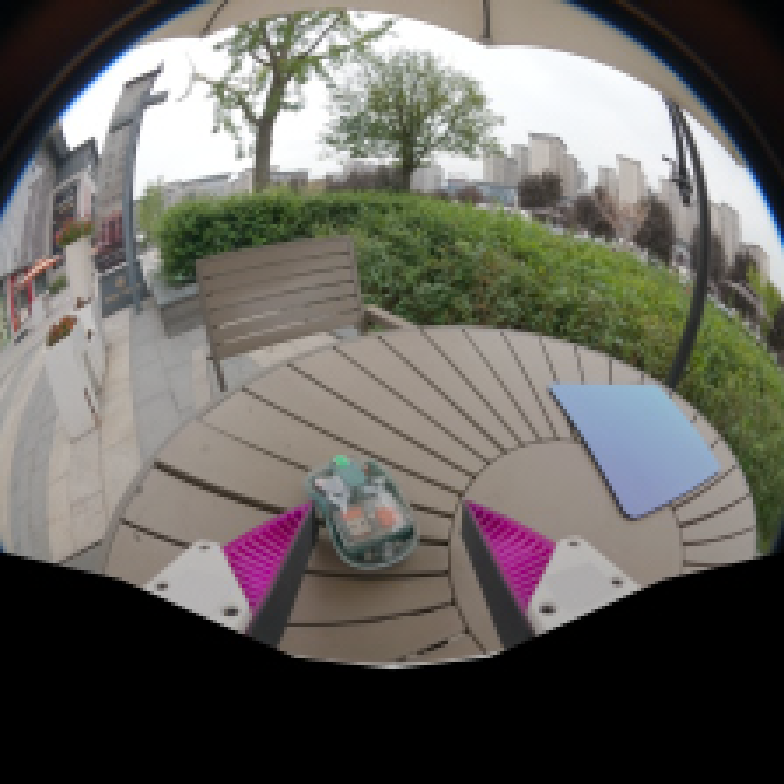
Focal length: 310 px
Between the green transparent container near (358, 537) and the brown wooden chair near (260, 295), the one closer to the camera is the green transparent container.
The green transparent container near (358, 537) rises 3 cm from the table.
